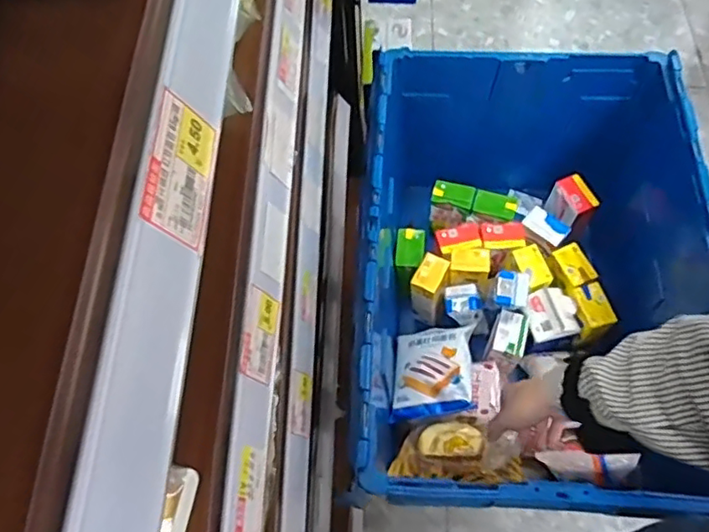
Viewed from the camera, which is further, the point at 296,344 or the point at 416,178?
the point at 416,178

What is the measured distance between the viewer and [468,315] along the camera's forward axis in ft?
2.83

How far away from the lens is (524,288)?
816 mm

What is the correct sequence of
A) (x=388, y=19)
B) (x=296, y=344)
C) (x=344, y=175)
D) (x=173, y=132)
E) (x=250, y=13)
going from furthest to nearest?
(x=388, y=19) → (x=344, y=175) → (x=296, y=344) → (x=250, y=13) → (x=173, y=132)

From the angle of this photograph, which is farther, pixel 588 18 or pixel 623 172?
pixel 588 18

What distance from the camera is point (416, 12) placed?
1.85 meters

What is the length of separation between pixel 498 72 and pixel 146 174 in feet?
2.30

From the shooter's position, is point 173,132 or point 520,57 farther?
point 520,57

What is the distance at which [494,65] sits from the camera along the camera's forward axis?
835mm

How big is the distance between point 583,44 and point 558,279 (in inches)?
48.56

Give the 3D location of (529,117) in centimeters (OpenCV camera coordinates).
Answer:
(27.0, -23.0, 92.0)

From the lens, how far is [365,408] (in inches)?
23.84

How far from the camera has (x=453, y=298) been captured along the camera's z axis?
0.86m

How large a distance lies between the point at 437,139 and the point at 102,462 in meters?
0.83

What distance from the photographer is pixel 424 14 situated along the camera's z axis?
6.070 ft

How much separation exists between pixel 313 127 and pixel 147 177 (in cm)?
57.8

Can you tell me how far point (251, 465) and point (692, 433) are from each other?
0.33m

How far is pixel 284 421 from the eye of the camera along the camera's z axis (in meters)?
0.62

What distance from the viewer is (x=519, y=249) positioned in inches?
35.22

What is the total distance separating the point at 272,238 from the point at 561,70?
56.5 centimetres

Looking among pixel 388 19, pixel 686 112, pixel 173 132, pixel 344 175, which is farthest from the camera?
pixel 388 19

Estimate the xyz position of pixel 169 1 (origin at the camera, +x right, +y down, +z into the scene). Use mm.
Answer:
(-92, -131, 295)

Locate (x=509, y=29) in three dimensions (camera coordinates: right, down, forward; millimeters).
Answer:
(477, -728, 1834)
